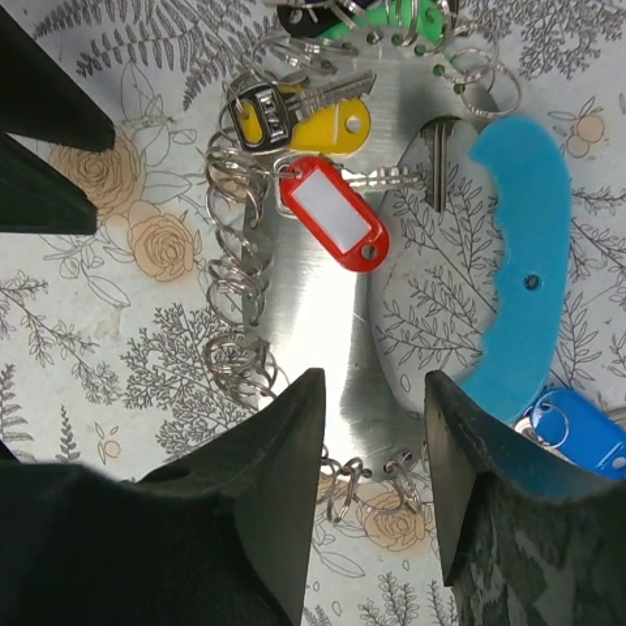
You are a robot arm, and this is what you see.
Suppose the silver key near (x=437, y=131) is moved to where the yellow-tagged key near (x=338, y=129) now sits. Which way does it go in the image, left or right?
left

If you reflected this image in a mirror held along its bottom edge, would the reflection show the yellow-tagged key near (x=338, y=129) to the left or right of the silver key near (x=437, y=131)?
left

